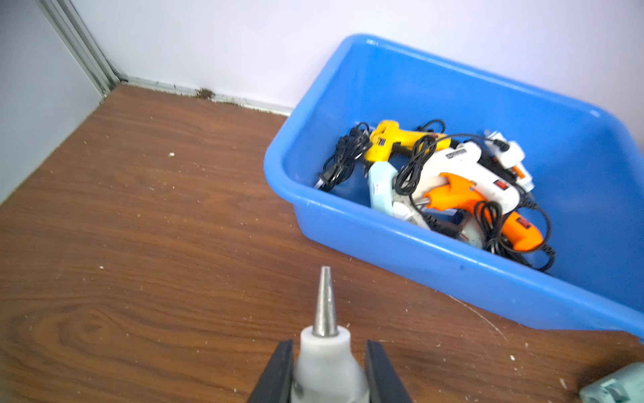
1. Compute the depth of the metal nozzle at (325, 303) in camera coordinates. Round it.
about 3 in
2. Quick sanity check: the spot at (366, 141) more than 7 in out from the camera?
yes
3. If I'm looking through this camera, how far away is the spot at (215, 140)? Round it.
about 15 in
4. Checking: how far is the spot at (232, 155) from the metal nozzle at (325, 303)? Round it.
about 13 in
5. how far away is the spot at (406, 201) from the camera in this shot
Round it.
about 11 in
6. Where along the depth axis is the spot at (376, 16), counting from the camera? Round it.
about 12 in
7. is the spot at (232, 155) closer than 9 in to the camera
no
